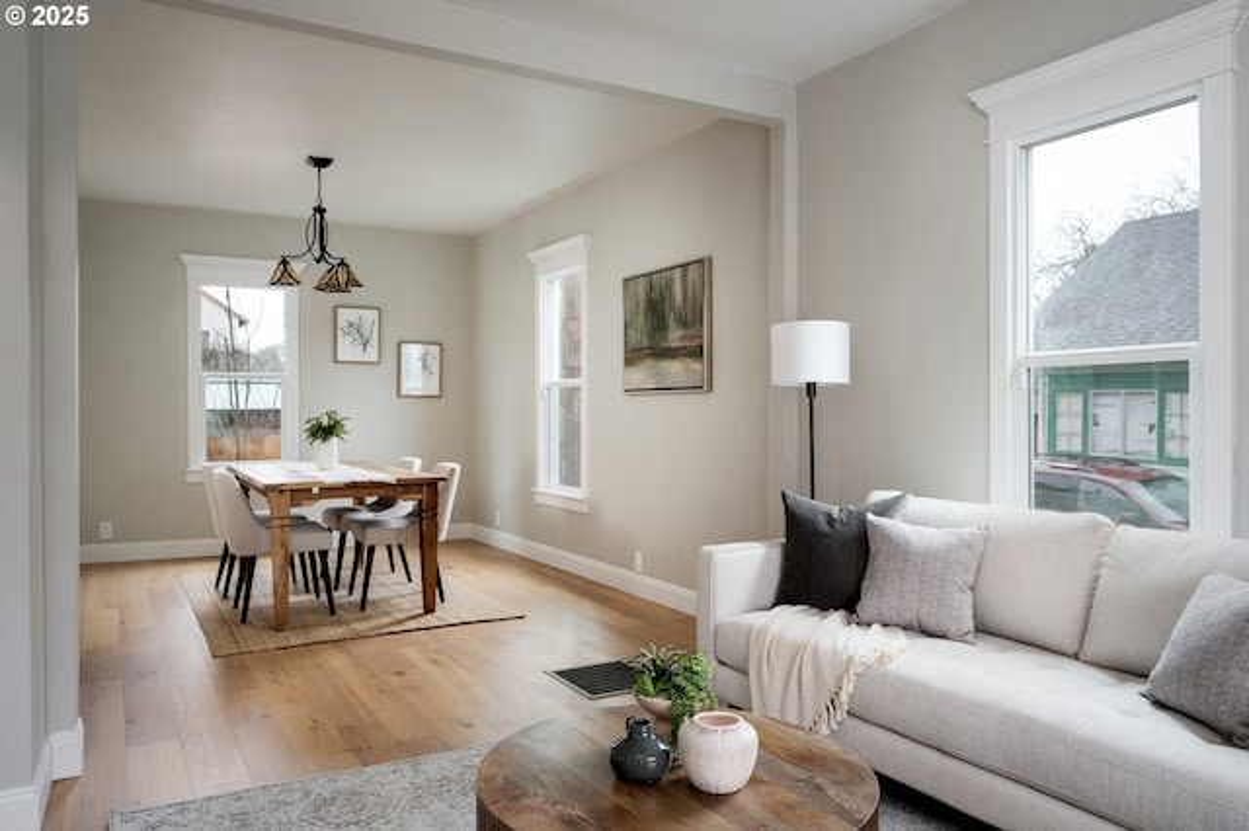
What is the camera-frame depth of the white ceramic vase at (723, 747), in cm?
181.5
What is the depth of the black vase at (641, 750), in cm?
187.5
